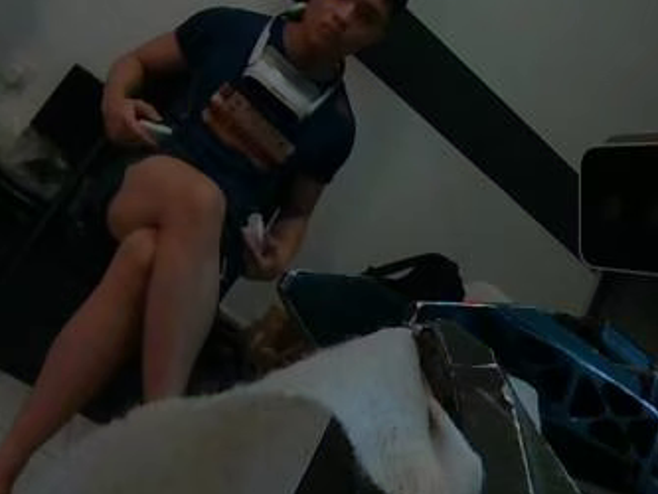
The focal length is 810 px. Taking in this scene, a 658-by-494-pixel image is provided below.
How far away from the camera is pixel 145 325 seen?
1.102 m

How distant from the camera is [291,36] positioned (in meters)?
1.406

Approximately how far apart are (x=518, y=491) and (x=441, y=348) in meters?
0.026

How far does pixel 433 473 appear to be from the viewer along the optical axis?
0.237 feet

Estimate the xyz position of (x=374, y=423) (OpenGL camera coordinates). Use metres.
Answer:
(0.004, -0.017, -0.076)

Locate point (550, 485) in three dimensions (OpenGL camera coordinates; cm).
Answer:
(2.0, -2.2, -7.3)

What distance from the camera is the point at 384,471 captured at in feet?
0.236

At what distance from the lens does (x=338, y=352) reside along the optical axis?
0.295ft

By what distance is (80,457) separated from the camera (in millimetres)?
88

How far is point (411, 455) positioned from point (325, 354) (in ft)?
0.065

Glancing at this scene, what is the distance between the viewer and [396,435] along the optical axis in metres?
0.075

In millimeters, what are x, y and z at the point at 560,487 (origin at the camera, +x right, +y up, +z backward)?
(21, -22, -73)

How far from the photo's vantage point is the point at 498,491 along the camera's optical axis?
0.236 feet

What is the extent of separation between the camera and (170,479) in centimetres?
8.3
